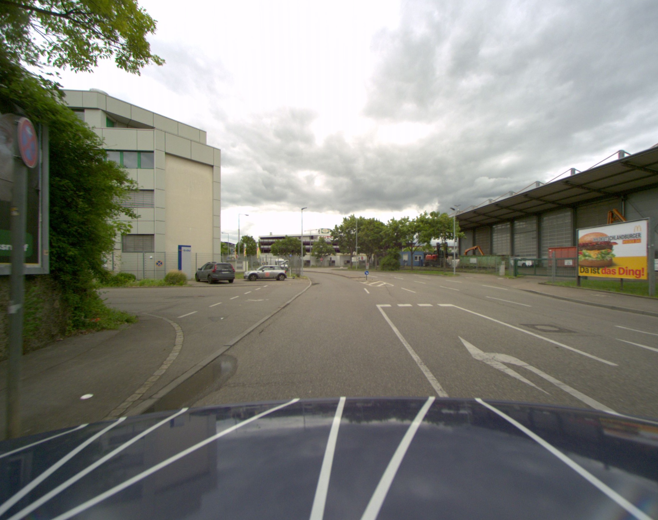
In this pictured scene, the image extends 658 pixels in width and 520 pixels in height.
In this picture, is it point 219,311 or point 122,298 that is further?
point 122,298

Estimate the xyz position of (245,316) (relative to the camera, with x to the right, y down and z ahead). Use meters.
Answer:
(-2.67, 1.83, 8.70)

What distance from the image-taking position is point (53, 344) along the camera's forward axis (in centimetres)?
518

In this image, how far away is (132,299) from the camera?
1325 centimetres

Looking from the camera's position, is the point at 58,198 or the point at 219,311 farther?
the point at 219,311

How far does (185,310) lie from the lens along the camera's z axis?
33.0 feet

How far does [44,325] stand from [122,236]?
14.3 feet

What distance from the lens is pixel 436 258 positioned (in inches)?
1644

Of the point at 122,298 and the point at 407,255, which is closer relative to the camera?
the point at 122,298

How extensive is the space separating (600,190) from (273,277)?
35.6 m

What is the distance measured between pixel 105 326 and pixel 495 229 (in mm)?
53115

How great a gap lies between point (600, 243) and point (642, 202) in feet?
71.3

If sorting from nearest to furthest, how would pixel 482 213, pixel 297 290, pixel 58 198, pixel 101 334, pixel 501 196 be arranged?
pixel 58 198
pixel 101 334
pixel 297 290
pixel 501 196
pixel 482 213

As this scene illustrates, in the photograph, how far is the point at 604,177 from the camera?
954 inches

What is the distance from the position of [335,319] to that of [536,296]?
10556 mm

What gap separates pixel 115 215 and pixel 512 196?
131 ft

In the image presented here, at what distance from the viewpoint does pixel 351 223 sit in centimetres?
5746

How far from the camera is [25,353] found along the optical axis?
4615 millimetres

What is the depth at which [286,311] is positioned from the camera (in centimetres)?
970

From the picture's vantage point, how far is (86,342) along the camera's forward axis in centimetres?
560

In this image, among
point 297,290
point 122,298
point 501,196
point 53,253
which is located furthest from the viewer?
point 501,196

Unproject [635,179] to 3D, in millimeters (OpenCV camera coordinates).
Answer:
(29218, -7600, 23487)

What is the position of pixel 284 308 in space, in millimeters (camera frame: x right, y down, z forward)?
(-1629, 1861, 10124)
